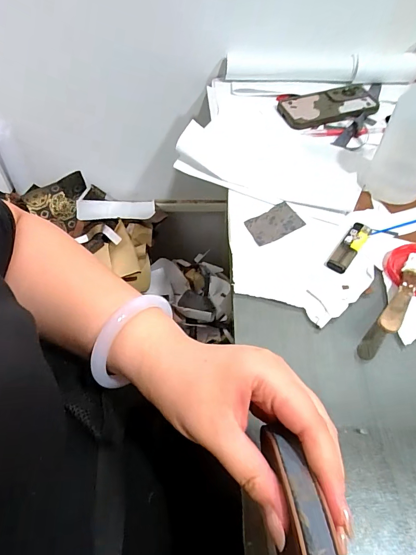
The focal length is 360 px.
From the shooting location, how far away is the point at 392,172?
0.47 m

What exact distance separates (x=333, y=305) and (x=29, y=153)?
796 millimetres

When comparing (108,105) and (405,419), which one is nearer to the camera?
(405,419)

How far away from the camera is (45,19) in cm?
52.8

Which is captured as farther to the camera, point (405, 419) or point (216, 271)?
point (216, 271)

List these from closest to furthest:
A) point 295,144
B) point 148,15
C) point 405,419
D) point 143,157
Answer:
point 405,419 → point 148,15 → point 295,144 → point 143,157

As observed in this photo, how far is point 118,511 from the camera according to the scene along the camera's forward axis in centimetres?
31.7

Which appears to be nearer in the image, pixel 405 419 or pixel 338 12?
pixel 405 419

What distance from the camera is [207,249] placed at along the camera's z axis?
101.6cm

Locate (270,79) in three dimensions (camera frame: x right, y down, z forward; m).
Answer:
(0.121, -0.384, 0.686)

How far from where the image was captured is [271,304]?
1.273 ft

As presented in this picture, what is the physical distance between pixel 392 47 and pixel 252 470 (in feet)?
2.79

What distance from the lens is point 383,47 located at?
2.342ft

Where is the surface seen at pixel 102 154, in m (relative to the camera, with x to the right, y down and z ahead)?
(-0.265, -0.308, 0.887)

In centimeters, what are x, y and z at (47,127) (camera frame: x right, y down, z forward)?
(-35.5, -33.4, 78.4)

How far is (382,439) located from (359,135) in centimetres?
46.0

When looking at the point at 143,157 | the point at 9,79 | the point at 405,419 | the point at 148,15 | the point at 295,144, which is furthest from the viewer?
the point at 143,157

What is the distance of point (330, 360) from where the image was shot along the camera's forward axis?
0.36m

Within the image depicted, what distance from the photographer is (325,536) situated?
0.17 m

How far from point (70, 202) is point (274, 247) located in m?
0.65

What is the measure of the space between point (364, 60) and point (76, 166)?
702 mm

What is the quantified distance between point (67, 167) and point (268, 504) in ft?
2.97

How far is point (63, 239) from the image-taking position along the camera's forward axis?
34.5 cm
